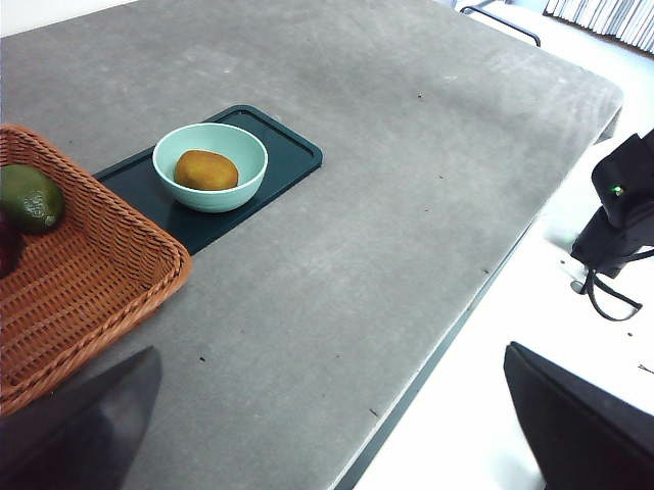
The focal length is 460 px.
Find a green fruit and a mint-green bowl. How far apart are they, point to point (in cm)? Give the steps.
Green fruit: at (27, 197), depth: about 43.1 cm
Mint-green bowl: at (209, 166), depth: about 51.0 cm
Offset in the image plane: about 15.3 cm
Depth offset = 51.0 - 43.1 = 7.9 cm
Distance = sqrt(offset in the image plane^2 + depth offset^2) = sqrt(15.3^2 + 7.9^2) = 17.2 cm
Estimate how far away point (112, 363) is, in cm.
39.9
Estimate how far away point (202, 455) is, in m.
0.362
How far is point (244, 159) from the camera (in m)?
0.557
